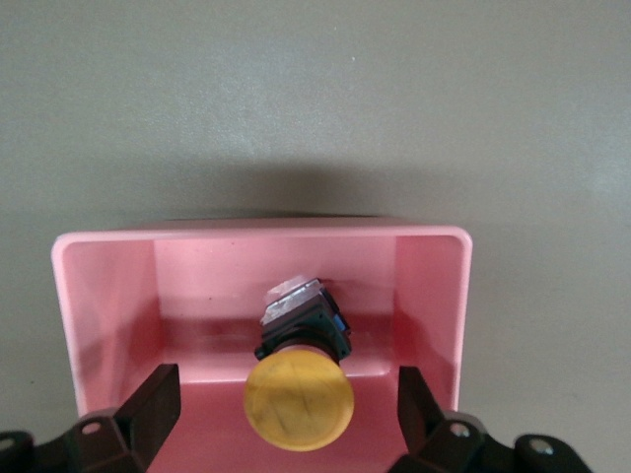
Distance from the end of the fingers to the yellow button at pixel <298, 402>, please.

approx. 0.035 m

